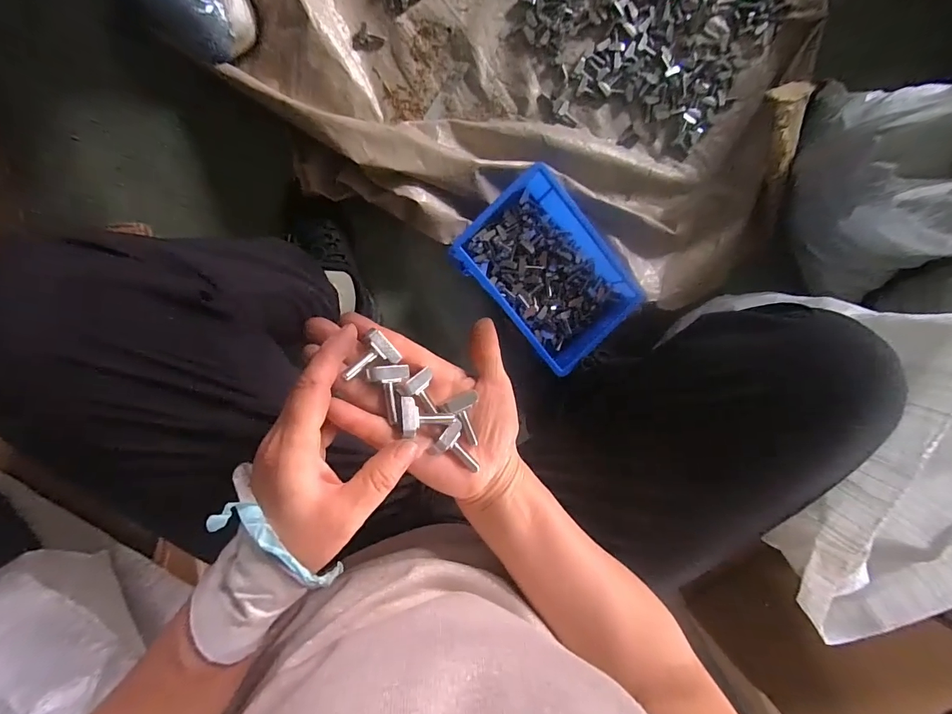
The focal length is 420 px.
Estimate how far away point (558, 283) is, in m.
0.57
